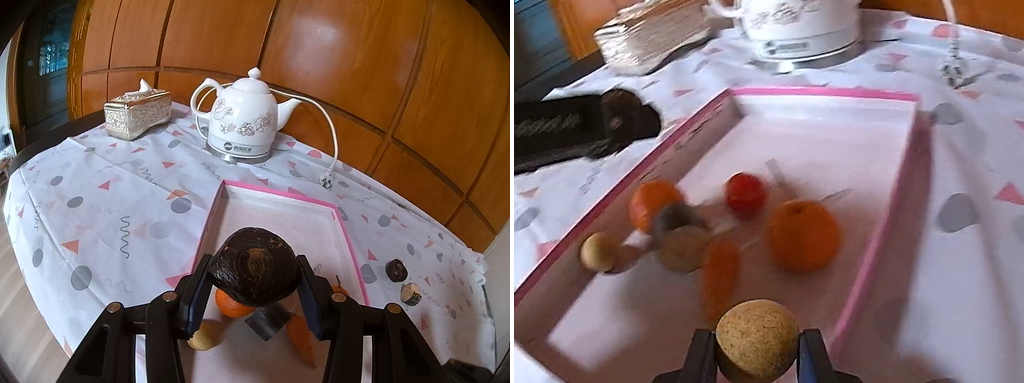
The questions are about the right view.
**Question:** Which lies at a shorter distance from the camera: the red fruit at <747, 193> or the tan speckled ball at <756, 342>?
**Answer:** tan speckled ball

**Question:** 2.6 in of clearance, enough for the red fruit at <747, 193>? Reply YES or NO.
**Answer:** YES

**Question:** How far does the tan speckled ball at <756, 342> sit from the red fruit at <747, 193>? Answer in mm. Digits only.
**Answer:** 157

